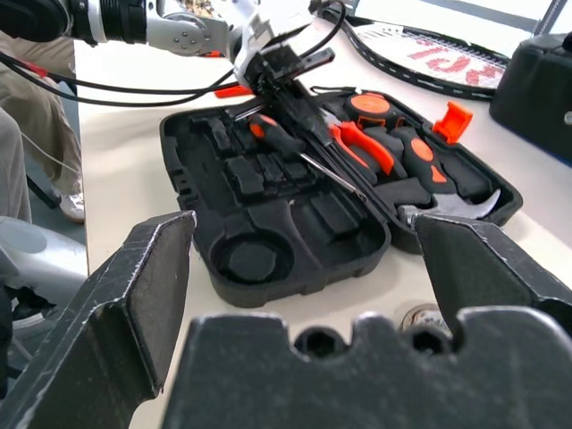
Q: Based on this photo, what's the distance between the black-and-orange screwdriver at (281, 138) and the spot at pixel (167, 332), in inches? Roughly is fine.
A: About 12 in.
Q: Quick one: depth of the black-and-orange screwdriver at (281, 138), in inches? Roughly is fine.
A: Roughly 14 in.
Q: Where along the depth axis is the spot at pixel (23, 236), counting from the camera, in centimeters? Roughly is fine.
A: Approximately 41 cm.
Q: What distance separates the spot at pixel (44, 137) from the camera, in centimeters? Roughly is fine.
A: It's 98 cm away.
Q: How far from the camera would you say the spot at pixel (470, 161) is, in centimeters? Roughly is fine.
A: The depth is 35 cm.
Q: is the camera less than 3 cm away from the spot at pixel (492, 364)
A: no
